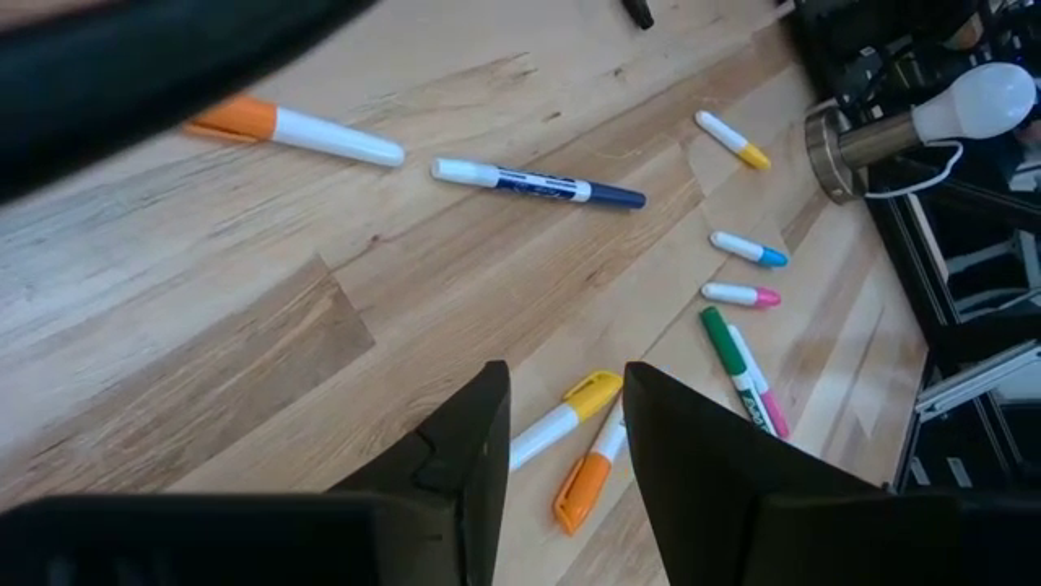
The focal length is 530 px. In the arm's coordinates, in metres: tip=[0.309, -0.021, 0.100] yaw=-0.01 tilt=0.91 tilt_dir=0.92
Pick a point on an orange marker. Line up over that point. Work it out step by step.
Orange marker: at (248, 119)
Where the gripper would land: (368, 430)
Offset right in the picture ≈ -0.059 m
Offset up in the picture ≈ 0.101 m
Picture right, in the arm's axes = (cos(yaw), sin(yaw)) = (cos(-0.01), sin(-0.01)) = (1.000, -0.010)
Picture up, in the arm's axes = (-sin(yaw), cos(yaw)) = (0.010, 1.000)
Move = offset right × picture right + offset up × picture up = -0.059 × (1.000, -0.010) + 0.101 × (0.010, 1.000) = (-0.058, 0.102) m
Goal = tip + move = (0.309, -0.021) + (-0.058, 0.102) = (0.251, 0.081) m
Length of the move = √((-0.058)² + 0.102²) = 0.117 m
Already lined up (within 0.02 m)? 0.117 ≥ 0.02, so no
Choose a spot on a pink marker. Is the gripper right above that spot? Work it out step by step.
Pink marker: at (721, 292)
Where the gripper would land: (368, 430)
Offset right in the picture ≈ 0.226 m
Offset up in the picture ≈ 0.099 m
Picture right, in the arm's axes = (cos(yaw), sin(yaw)) = (cos(-0.01), sin(-0.01)) = (1.000, -0.010)
Picture up, in the arm's axes = (-sin(yaw), cos(yaw)) = (0.010, 1.000)
Move = offset right × picture right + offset up × picture up = 0.226 × (1.000, -0.010) + 0.099 × (0.010, 1.000) = (0.227, 0.097) m
Goal = tip + move = (0.309, -0.021) + (0.227, 0.097) = (0.536, 0.076) m
Length of the move = √(0.227² + 0.097²) = 0.247 m
Lined up (within 0.02 m)? 0.247 ≥ 0.02, so no
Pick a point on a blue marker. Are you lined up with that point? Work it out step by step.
Blue marker: at (461, 171)
Where the gripper would land: (368, 430)
Offset right in the picture ≈ 0.028 m
Offset up in the picture ≈ 0.114 m
Picture right, in the arm's axes = (cos(yaw), sin(yaw)) = (cos(-0.01), sin(-0.01)) = (1.000, -0.010)
Picture up, in the arm's axes = (-sin(yaw), cos(yaw)) = (0.010, 1.000)
Move = offset right × picture right + offset up × picture up = 0.028 × (1.000, -0.010) + 0.114 × (0.010, 1.000) = (0.029, 0.114) m
Goal = tip + move = (0.309, -0.021) + (0.029, 0.114) = (0.338, 0.093) m
Length of the move = √(0.029² + 0.114²) = 0.118 m
Lined up (within 0.02 m)? 0.118 ≥ 0.02, so no
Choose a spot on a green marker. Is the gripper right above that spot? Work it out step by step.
Green marker: at (713, 323)
Where the gripper would land: (368, 430)
Offset right in the picture ≈ 0.215 m
Offset up in the picture ≈ 0.077 m
Picture right, in the arm's axes = (cos(yaw), sin(yaw)) = (cos(-0.01), sin(-0.01)) = (1.000, -0.010)
Picture up, in the arm's axes = (-sin(yaw), cos(yaw)) = (0.010, 1.000)
Move = offset right × picture right + offset up × picture up = 0.215 × (1.000, -0.010) + 0.077 × (0.010, 1.000) = (0.216, 0.075) m
Goal = tip + move = (0.309, -0.021) + (0.216, 0.075) = (0.525, 0.054) m
Length of the move = √(0.216² + 0.075²) = 0.229 m
Lined up (within 0.02 m)? 0.229 ≥ 0.02, so no
